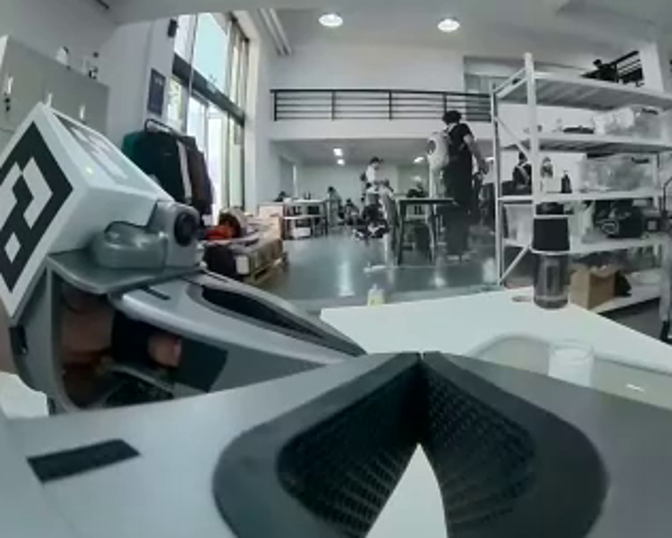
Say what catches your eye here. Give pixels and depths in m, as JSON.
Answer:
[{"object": "cup", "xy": [570, 358], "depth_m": 0.323}]

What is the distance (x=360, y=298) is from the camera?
276.4 centimetres

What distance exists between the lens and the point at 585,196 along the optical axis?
1.743 m

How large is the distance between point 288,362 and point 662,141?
10.354 feet

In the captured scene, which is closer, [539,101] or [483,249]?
[539,101]

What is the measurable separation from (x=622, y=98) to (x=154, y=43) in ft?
15.535

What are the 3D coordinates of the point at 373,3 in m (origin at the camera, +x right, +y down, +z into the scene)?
(0.185, -2.116, 2.046)

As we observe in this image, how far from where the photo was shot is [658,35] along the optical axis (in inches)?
67.75

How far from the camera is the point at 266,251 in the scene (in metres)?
3.537

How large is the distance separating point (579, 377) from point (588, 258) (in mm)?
2351

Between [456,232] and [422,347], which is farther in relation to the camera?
[456,232]

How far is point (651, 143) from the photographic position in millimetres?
1596

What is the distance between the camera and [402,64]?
202.68 inches

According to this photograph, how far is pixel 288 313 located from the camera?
17.3 centimetres

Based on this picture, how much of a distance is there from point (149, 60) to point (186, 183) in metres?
1.462

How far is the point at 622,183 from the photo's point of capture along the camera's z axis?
1.801 m

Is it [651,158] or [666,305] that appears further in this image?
[651,158]

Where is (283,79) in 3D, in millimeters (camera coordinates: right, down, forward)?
(-1131, -3450, 5482)
